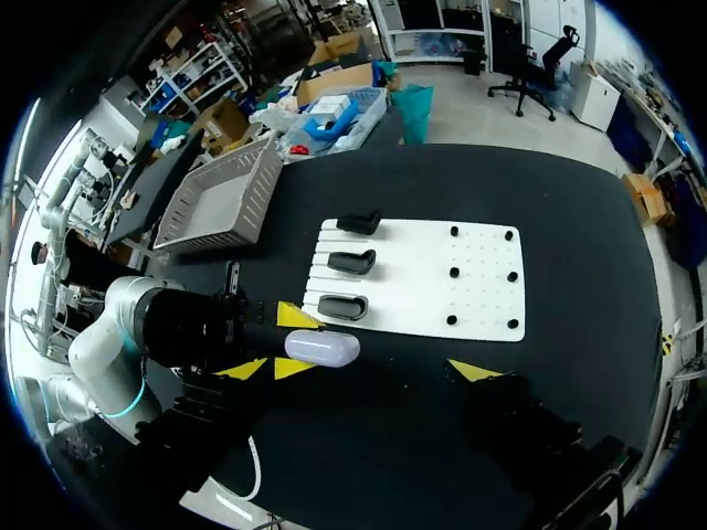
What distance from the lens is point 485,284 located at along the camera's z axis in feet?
0.866

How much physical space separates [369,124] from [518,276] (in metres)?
0.596

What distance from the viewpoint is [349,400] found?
270mm

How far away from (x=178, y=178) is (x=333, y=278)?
3.943ft

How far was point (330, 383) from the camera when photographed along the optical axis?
28.3 centimetres

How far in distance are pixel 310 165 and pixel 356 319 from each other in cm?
34.5

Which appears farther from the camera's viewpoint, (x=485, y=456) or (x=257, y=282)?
(x=257, y=282)

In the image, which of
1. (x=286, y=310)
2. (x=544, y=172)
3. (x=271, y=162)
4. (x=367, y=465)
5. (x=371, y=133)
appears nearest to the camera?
(x=286, y=310)

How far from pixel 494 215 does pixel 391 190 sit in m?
0.169

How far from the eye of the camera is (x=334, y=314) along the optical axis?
0.912 ft

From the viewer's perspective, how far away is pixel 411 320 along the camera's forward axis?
277 mm

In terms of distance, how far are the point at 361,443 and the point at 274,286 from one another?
0.268m

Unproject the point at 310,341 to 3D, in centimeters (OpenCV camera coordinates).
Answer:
(-3.2, 4.3, 15.1)

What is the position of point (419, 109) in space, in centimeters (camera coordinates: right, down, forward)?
(34.5, -94.9, 103.8)

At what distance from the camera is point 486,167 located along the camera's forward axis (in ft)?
1.079

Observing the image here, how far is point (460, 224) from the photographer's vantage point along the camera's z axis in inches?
11.74

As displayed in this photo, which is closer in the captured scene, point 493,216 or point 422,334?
point 422,334

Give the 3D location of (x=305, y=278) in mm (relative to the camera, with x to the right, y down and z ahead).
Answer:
(-80, 2, 347)

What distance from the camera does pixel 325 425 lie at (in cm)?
26.5

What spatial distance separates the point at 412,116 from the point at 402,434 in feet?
4.584

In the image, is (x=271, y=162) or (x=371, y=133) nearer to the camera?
(x=271, y=162)

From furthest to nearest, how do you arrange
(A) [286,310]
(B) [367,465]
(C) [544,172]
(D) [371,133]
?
(D) [371,133] > (C) [544,172] > (B) [367,465] > (A) [286,310]

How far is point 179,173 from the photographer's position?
0.882 m
